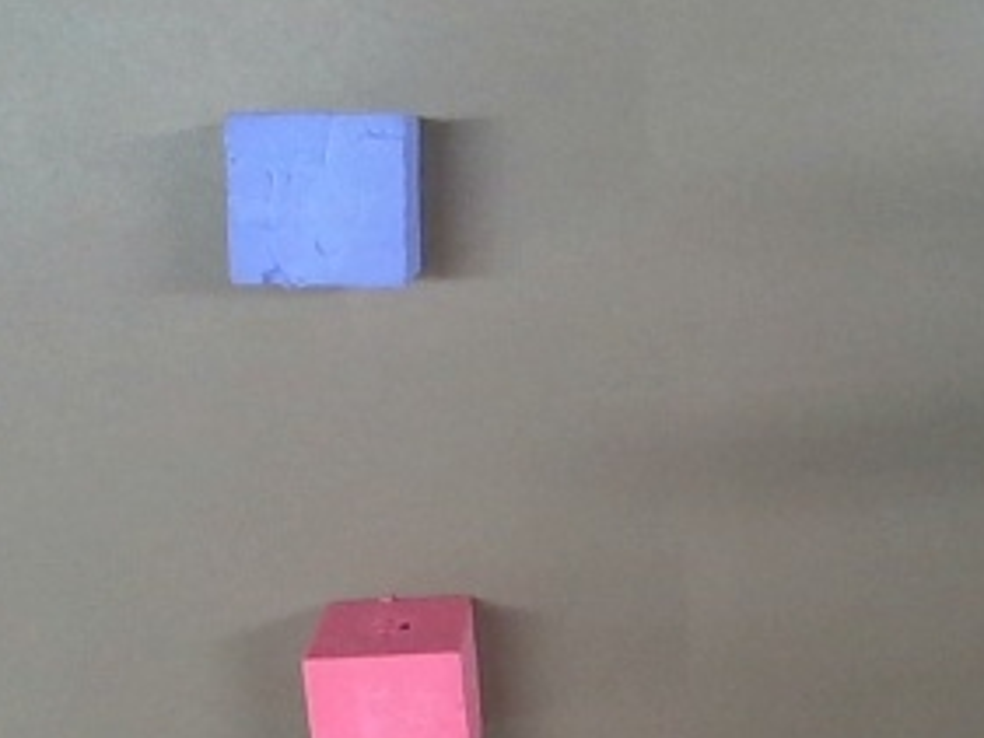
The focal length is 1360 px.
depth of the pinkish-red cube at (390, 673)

~50.7 centimeters.

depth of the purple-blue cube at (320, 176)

~46.2 centimeters.

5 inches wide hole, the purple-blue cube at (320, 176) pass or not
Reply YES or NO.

YES.

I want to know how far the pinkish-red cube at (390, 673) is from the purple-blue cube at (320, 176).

~18.3 centimeters.

